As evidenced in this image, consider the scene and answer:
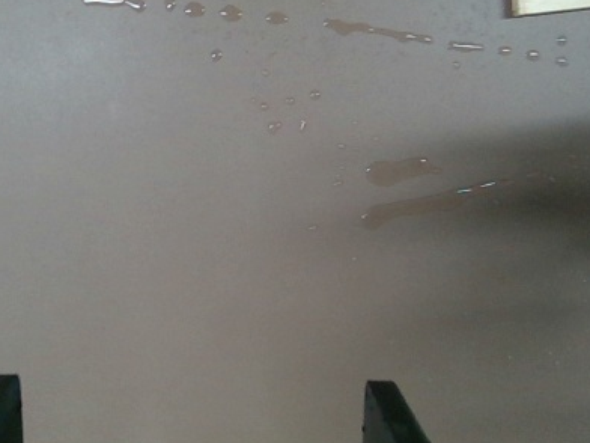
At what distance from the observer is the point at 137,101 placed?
58.9cm

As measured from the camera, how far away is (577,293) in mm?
688

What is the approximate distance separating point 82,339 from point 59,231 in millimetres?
128

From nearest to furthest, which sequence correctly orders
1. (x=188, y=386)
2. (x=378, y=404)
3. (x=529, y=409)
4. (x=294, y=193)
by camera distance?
(x=378, y=404), (x=294, y=193), (x=188, y=386), (x=529, y=409)

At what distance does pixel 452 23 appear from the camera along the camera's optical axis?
602 millimetres

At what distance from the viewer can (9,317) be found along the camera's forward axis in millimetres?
630

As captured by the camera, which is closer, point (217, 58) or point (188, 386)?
point (217, 58)

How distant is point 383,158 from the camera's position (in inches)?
24.80

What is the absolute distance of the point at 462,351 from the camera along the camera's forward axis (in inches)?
27.25

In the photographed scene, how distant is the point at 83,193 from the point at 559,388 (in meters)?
0.582

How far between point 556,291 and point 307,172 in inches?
12.20

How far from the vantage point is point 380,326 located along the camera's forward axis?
675mm

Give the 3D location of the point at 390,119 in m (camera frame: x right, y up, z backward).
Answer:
(0.098, 0.107, -0.620)

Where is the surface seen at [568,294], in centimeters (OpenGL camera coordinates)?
(30.1, -8.0, -68.7)

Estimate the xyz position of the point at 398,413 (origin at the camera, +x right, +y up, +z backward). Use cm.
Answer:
(2.2, -4.3, -13.5)

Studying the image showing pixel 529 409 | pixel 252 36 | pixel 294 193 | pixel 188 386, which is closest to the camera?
pixel 252 36

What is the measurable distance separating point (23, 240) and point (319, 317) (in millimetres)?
339

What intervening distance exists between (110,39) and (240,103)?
5.81 inches

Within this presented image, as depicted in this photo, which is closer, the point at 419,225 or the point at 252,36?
the point at 252,36

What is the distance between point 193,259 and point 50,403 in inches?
9.55

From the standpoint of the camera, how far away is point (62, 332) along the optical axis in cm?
64.1

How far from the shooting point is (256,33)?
585 millimetres

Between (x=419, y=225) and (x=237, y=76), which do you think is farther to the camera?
(x=419, y=225)
